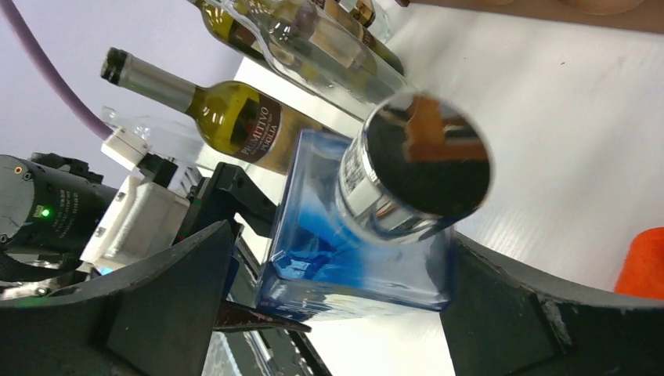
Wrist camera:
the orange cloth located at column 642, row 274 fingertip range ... 0.192 meters
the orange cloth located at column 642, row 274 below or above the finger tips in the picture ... Below
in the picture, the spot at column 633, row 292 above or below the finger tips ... Below
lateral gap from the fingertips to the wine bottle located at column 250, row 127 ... Left: 0.075 meters
